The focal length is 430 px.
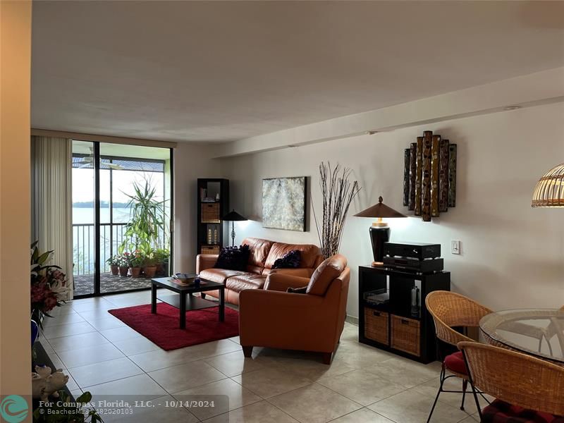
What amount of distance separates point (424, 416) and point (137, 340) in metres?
2.92

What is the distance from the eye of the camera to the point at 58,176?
6113 mm

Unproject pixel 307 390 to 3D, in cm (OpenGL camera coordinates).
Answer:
(19, -138, -330)

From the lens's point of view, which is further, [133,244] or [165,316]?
[133,244]

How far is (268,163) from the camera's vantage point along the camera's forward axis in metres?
6.70

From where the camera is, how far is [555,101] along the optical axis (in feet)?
11.1

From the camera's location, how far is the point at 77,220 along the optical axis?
6551 millimetres

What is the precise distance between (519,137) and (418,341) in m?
2.01

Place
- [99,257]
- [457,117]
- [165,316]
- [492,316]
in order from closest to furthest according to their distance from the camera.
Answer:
[492,316] → [457,117] → [165,316] → [99,257]

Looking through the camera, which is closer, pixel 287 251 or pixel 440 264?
pixel 440 264

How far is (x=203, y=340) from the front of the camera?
4.45m

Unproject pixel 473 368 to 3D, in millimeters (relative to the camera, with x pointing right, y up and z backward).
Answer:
(973, -797, -2176)

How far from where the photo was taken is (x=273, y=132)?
612 centimetres

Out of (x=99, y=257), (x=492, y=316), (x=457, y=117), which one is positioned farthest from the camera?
(x=99, y=257)

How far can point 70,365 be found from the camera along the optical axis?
377 cm

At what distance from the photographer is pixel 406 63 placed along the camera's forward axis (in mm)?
3096

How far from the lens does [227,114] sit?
4.87 m

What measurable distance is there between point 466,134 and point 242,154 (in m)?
3.87

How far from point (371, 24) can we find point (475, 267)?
8.47 ft

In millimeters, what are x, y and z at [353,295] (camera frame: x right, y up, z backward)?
(879, -1035, -5262)

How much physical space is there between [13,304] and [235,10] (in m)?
1.73

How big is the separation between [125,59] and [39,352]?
2009mm

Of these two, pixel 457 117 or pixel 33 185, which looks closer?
pixel 457 117
